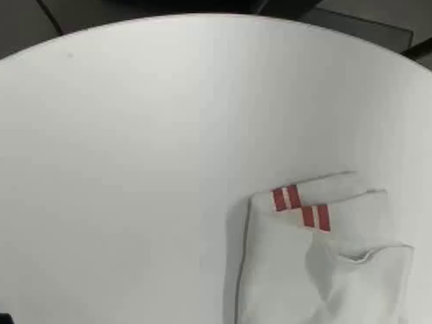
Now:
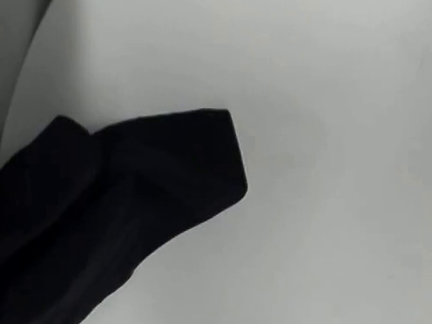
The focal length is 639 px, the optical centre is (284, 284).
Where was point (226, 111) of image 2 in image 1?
[7, 315]
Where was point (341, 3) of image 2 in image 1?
[121, 216]
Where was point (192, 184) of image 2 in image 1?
out of view
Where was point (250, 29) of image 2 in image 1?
[31, 239]
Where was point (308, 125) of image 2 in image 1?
out of view
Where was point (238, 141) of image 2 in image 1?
out of view
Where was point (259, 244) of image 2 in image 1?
out of view
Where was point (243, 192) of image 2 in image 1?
out of view
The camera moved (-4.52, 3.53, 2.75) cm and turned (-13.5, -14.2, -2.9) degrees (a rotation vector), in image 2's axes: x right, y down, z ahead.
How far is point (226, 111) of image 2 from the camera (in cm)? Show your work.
In image 1: (7, 315)
Lens distortion: small
Corrected for the turn = (7, 315) rotated by (13.5, 14.2, 2.9) degrees = (180, 156)
Disparity in x = 180 - 226 = -46 px
Pixels from centre = 180 - 284 = -104 px
Depth = (focal length * move right - pixels from centre * move ahead) / disparity = (639 * (-4.52) - (-104) * 2.75) / (-46) = (-2888.28 - (-286)) / (-46) = -2602.28 / (-46) = 56.6 cm
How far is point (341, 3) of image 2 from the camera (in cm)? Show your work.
In image 1: (121, 216)
Lens distortion: small
Corrected for the turn = (121, 216) rotated by (13.5, 14.2, 2.9) degrees = (287, 56)
Disparity in x = 287 - 341 = -54 px
Pixels from centre = 287 - 284 = 3 px
Depth = (focal length * move right - pixels from centre * move ahead) / disparity = (639 * (-4.52) - 3 * 2.75) / (-54) = (-2888.28 - 8.25) / (-54) = -2896.53 / (-54) = 53.6 cm
